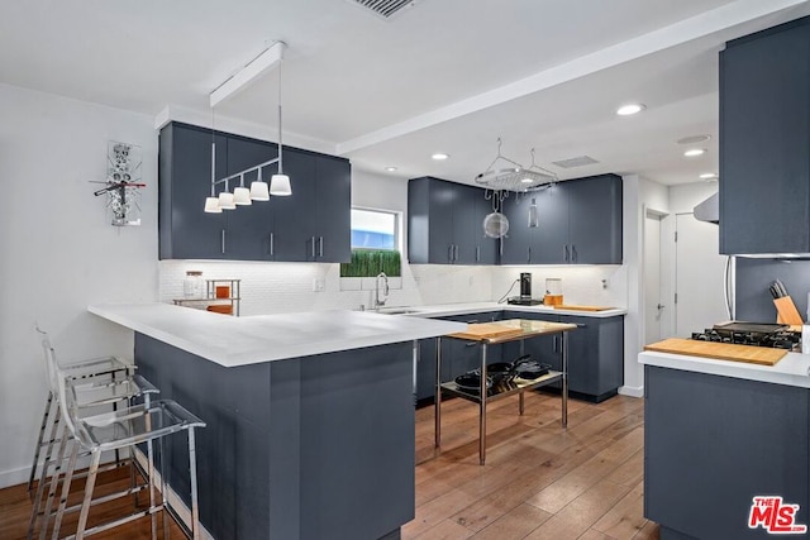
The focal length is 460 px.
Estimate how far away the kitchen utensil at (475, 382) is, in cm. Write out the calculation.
Edge pixels: (456, 384), (492, 378)
True span ≈ 27.3 cm
Span in pixels = √((492 − 456)² + (384 − 378)²) = 36 px
Distance = focal length × true span ÷ span in pixels = 460 × 27.3 ÷ 36 = 348.8 cm
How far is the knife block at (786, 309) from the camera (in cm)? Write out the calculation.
Edge pixels: (784, 296), (792, 326)
True span ≈ 22.0 cm
Span in pixels = √((792 − 784)² + (326 − 296)²) = 31 px
Distance = focal length × true span ÷ span in pixels = 460 × 22.0 ÷ 31 = 326.5 cm
